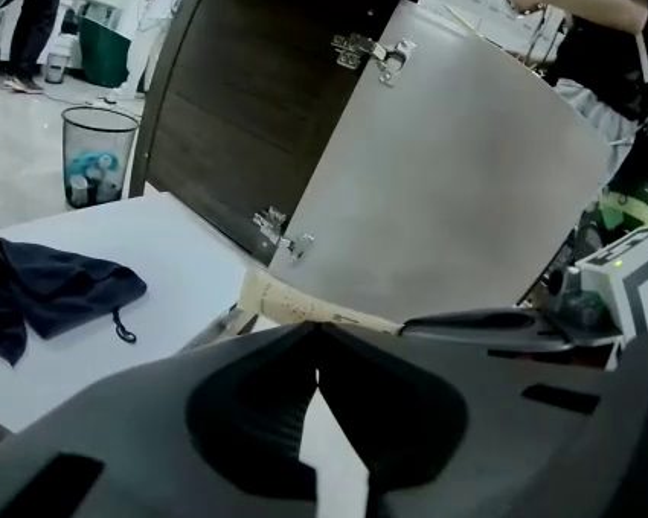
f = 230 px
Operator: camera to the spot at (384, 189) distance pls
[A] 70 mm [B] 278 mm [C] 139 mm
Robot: B
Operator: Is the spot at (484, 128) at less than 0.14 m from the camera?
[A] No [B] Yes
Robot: A
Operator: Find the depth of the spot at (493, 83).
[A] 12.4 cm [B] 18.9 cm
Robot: B
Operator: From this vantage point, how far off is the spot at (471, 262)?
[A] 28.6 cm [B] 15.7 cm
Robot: A
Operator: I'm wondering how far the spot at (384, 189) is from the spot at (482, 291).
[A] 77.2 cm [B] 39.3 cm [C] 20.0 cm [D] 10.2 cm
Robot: C
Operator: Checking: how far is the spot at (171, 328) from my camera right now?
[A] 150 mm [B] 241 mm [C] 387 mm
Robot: B
